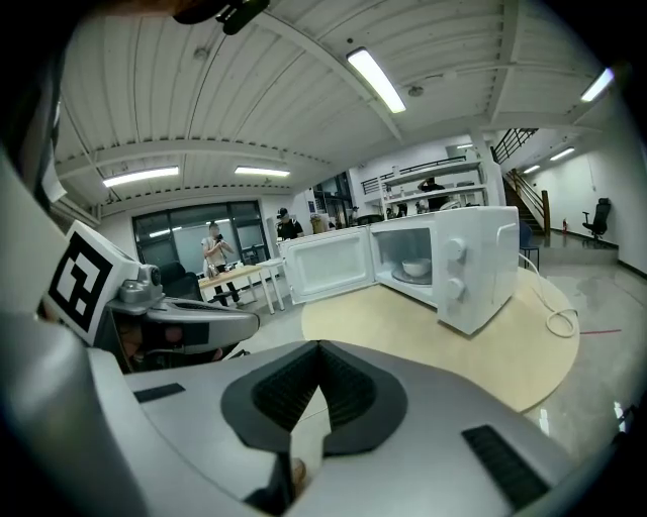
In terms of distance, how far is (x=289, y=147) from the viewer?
8.385 feet

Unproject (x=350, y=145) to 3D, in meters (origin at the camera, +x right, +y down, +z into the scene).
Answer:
(0.683, -2.687, 2.858)

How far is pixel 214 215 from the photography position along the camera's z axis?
3.581 metres

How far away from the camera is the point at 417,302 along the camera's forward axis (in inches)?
16.54

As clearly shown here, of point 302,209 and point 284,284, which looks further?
point 302,209

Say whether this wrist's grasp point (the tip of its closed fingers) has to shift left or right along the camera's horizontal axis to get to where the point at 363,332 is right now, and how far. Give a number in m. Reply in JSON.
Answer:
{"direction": "right", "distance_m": 0.117}

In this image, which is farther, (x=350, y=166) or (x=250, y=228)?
(x=250, y=228)

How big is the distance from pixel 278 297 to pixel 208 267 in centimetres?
106.0

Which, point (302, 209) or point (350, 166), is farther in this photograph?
point (302, 209)

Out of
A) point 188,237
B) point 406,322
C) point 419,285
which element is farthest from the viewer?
point 188,237

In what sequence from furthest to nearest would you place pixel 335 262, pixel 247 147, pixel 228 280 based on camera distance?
pixel 247 147 > pixel 228 280 > pixel 335 262

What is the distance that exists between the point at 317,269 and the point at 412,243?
1.508 feet

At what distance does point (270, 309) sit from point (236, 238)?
9.135ft

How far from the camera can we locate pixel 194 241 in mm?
3231

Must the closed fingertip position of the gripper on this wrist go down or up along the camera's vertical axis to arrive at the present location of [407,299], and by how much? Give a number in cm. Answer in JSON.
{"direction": "down", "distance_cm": 5.3}

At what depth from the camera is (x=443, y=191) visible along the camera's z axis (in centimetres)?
201.1

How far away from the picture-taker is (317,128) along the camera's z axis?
2.119m

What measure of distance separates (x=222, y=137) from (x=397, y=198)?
3181mm

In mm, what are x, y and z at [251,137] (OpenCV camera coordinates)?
(-1111, -2102, 1940)

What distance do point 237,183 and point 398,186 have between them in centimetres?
390.1

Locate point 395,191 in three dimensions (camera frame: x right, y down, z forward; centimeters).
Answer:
(158.1, -156.5, 280.4)

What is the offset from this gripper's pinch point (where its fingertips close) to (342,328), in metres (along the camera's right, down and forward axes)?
(0.069, 0.116, 0.291)

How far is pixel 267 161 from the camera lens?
280.8 cm

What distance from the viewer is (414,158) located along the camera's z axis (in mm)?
4177

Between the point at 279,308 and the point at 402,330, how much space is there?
2325 millimetres

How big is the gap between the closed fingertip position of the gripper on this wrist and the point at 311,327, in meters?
0.350

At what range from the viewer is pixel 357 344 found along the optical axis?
1.062ft
